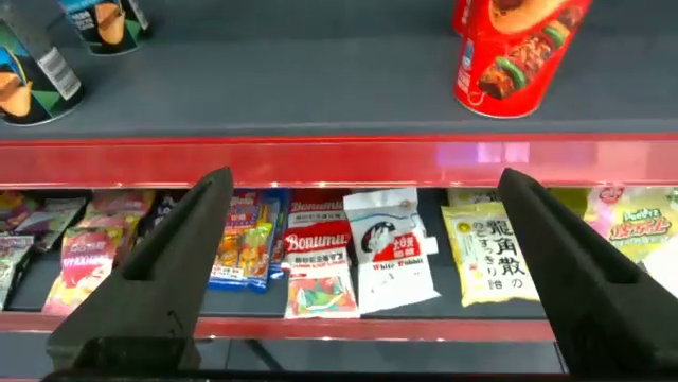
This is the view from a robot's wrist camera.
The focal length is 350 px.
Operator: Is the spot at pixel x=504, y=293 farther from the camera than the spot at pixel x=618, y=296, or is it the other way around?
Robot: The spot at pixel x=504, y=293.
Operator: what is distance of the spot at pixel x=65, y=102 to the camera
Measure in mm. Roughly is fine. Spell it out.
Robot: Two hundred eighty-three millimetres.
Operator: I wonder if the spot at pixel x=311, y=156 is further away from the camera than the spot at pixel x=525, y=227.
Robot: Yep.
Operator: What depth does the camera see the spot at pixel x=634, y=66 at in mm? Roughly is fine. Spell it out.
Robot: Two hundred ninety-one millimetres.
Operator: How far into the scene is the spot at pixel x=158, y=22, counting from the camera in mm? Roughly is fine. Spell it out.
Robot: Four hundred six millimetres.
Operator: I'm wondering how far the spot at pixel x=525, y=227 is from the spot at pixel x=311, y=156. Measure in mm. Roughly is fine. Spell it out.
Robot: One hundred seventy-three millimetres.
